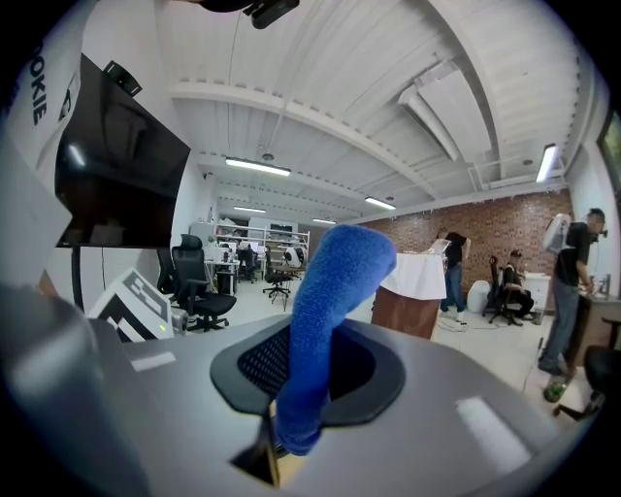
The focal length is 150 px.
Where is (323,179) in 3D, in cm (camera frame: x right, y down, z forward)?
(27.9, -159.4, 334.7)

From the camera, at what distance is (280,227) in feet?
15.30

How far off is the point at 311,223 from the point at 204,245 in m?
3.36

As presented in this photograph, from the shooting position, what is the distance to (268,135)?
77.97 inches

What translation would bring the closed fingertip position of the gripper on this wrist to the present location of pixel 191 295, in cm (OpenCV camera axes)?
(-107.9, 40.2, 96.0)

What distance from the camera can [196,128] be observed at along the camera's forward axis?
1598 mm

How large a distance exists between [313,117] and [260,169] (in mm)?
1271

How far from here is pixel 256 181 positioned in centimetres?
349.7

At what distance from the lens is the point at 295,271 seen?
256.1 cm

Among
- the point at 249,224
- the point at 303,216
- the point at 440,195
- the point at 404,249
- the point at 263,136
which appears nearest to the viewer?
the point at 263,136

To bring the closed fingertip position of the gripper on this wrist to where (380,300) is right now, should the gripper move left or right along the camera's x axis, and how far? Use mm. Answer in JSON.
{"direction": "right", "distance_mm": 433}

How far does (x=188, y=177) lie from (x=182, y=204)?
21.90 inches

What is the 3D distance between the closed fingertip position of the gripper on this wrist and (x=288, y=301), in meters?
2.79

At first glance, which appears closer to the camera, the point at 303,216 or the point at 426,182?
the point at 426,182

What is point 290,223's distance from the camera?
15.641ft

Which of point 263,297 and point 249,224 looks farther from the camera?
point 249,224

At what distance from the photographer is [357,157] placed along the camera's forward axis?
240.4 cm

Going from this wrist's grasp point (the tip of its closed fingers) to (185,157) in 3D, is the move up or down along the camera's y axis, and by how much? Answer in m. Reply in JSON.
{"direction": "up", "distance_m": 0.634}

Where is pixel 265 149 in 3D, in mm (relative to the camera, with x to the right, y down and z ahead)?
(-847, -1750, 2321)

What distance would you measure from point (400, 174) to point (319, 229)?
3.06 m

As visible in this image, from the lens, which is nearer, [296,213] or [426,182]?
[426,182]

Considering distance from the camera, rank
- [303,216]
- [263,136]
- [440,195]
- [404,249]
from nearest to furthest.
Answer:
[263,136] → [440,195] → [404,249] → [303,216]

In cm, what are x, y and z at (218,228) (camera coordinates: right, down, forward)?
(-306.0, -54.6, 432.8)

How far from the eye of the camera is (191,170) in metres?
2.20

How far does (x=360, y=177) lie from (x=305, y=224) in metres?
2.46

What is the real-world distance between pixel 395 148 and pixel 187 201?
12.618 ft

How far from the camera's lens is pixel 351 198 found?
4.15 meters
